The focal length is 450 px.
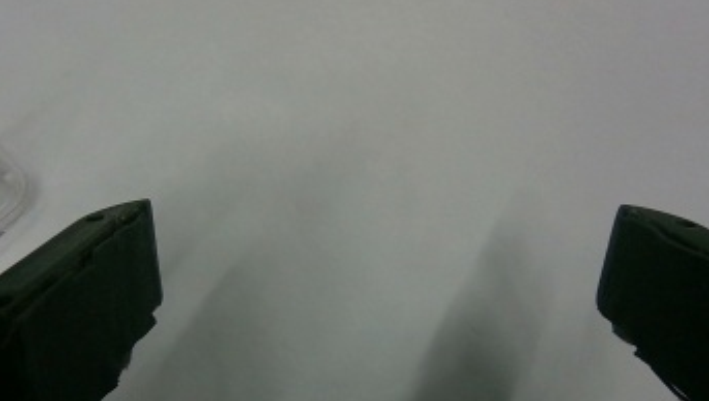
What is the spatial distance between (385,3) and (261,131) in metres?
0.077

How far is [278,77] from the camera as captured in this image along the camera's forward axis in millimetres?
147

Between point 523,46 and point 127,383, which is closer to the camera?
point 127,383

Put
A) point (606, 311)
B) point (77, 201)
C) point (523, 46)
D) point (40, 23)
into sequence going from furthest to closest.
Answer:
1. point (523, 46)
2. point (40, 23)
3. point (77, 201)
4. point (606, 311)

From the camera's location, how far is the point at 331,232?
0.125 metres

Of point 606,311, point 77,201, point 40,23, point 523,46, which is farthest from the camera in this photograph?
point 523,46

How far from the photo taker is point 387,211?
5.15 inches

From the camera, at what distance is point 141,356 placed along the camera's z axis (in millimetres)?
102

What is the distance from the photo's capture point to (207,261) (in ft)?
0.378

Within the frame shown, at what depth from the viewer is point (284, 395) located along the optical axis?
0.341 ft

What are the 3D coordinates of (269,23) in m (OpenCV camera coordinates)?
(-0.030, -0.063, 0.158)

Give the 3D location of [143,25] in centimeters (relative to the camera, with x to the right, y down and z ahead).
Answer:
(-7.1, -5.9, 14.8)

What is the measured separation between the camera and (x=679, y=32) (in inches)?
7.60

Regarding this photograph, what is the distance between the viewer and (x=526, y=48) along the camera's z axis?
173 mm

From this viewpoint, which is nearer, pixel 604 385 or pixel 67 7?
pixel 604 385

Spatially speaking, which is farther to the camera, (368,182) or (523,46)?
(523,46)

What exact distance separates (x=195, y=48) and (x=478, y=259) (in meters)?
0.112

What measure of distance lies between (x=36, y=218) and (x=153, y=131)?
0.038 m

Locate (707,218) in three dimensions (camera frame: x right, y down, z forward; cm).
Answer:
(11.5, 0.6, 14.9)

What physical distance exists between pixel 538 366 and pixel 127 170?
0.402 feet

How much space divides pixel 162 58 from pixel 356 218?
0.270ft

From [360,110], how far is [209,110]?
48mm

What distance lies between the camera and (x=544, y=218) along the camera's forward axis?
13.9 centimetres
